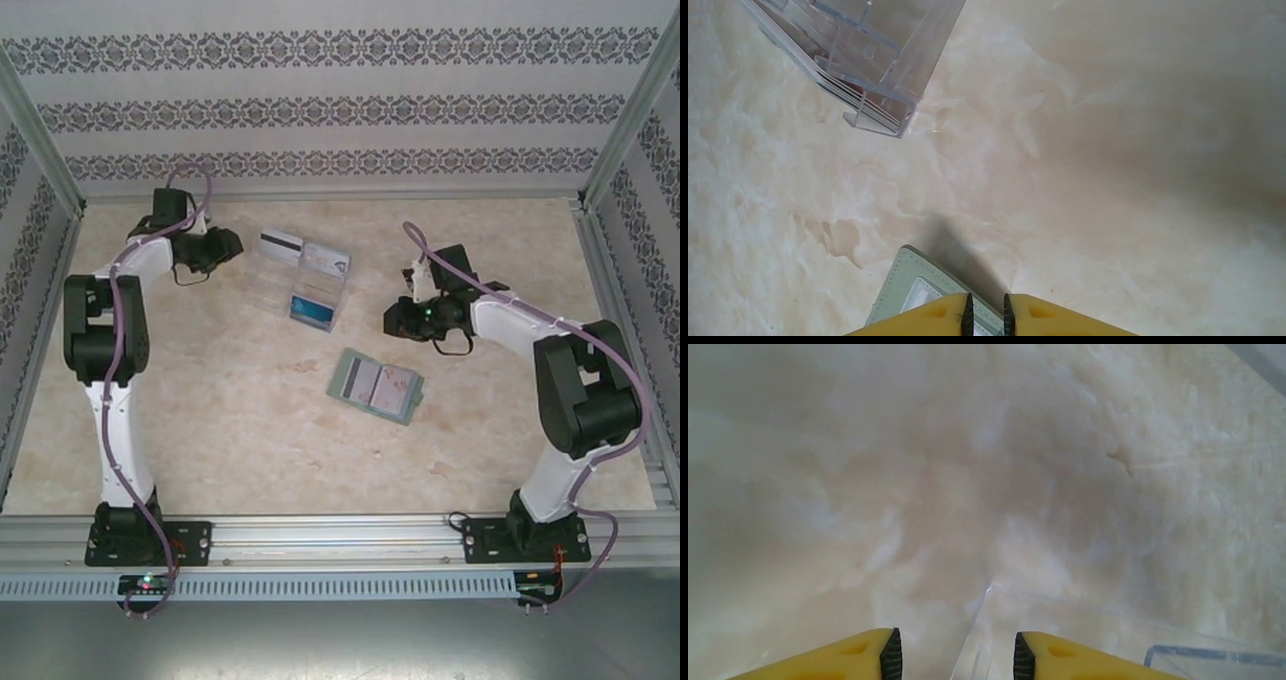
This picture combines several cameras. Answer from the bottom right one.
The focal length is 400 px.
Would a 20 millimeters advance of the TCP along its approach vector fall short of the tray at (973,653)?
yes
